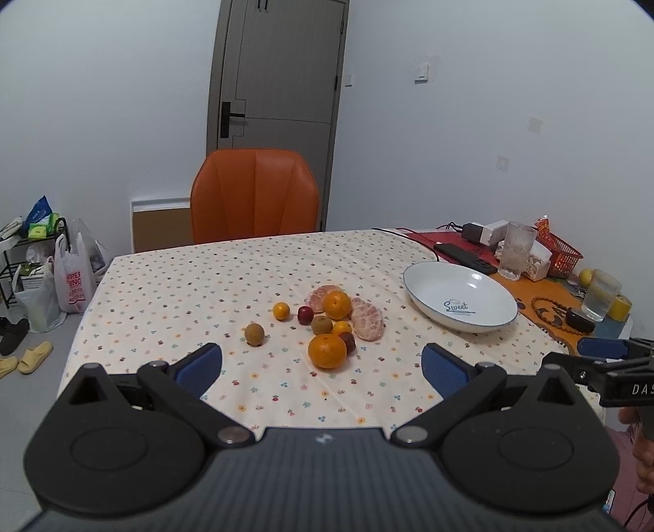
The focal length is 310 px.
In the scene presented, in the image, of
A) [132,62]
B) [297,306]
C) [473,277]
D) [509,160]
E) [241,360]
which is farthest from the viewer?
[132,62]

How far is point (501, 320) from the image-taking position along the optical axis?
1.370 ft

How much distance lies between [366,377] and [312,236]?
0.438 metres

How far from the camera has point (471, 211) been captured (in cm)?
109.9

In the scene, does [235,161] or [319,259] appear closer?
[319,259]

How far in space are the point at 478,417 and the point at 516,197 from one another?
1.101 meters

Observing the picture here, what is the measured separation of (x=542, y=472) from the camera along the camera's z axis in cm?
3.7

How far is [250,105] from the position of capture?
166.4 cm

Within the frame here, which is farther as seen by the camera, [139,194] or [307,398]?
[139,194]

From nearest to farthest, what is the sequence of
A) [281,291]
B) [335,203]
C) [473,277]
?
[281,291]
[473,277]
[335,203]

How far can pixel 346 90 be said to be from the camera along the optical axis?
1770 millimetres

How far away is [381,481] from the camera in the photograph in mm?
45

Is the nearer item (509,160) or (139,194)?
(509,160)

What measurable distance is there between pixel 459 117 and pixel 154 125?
1.649m

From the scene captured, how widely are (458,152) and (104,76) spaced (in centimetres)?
196.9

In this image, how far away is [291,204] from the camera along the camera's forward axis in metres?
1.111

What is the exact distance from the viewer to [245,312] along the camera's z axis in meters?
0.416

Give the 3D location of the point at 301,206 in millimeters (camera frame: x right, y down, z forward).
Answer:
(-80, -247, 1100)

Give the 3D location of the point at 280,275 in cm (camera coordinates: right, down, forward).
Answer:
(-7.4, 0.3, 52.4)

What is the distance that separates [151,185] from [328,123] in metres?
1.252

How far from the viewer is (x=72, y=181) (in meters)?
1.342

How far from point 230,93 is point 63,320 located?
5.563 feet

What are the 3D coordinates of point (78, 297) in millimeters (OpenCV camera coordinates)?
(-1397, 137, 1313)
